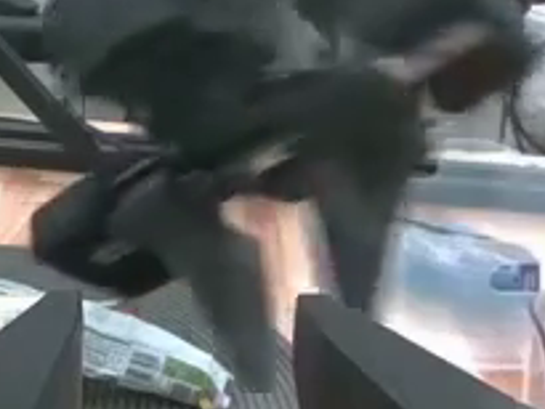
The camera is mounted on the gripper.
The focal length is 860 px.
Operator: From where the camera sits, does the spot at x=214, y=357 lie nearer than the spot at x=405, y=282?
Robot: Yes.
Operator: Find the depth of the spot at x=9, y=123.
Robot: 79.3 cm.
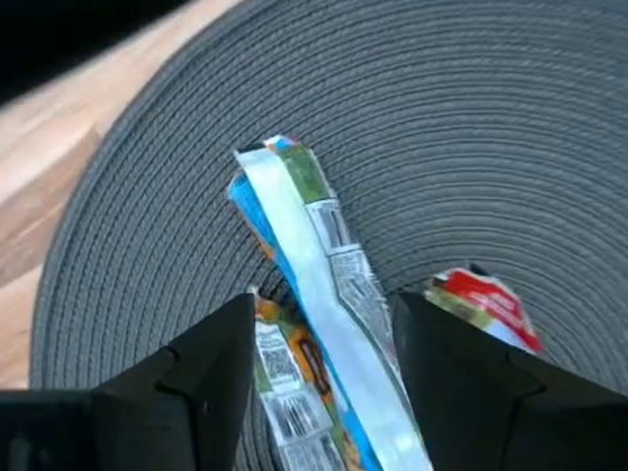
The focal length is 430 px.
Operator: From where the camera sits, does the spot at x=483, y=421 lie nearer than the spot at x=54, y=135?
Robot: Yes.
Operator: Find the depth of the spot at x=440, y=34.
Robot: 16.4 cm.
